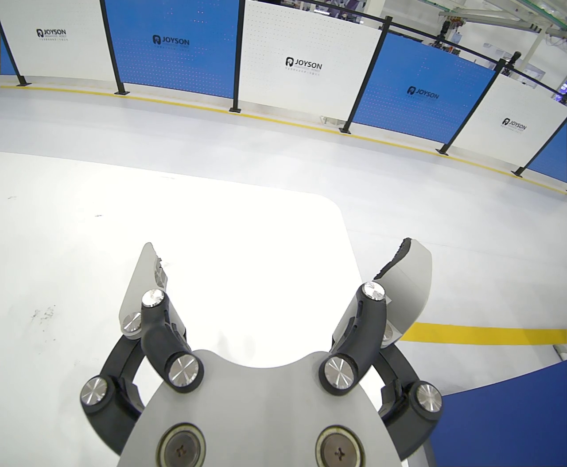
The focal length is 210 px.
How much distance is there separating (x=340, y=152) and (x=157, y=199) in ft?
7.009

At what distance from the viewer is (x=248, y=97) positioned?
2.362 metres

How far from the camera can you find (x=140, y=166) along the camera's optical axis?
4.822 feet

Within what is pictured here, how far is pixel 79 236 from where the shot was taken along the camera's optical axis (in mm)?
320

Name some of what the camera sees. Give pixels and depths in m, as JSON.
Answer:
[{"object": "table", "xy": [176, 220], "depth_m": 0.365}]

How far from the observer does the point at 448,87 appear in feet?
7.116

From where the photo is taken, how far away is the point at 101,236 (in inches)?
12.86

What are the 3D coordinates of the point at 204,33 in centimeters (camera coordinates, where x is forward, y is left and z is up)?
(200.1, 62.0, 195.6)

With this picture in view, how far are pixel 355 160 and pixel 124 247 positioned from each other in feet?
7.215

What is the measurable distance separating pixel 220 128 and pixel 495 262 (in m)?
2.617

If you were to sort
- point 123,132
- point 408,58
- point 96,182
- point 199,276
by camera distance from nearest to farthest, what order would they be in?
1. point 199,276
2. point 96,182
3. point 123,132
4. point 408,58

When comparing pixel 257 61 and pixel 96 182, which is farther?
pixel 257 61

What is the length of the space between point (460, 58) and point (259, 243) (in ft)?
10.649

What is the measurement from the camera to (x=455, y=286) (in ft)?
4.197

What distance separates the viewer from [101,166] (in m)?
0.434

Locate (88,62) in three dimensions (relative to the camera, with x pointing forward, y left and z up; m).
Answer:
(2.162, 1.938, 1.836)

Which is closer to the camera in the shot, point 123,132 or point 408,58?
point 123,132

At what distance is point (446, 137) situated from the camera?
2533 mm
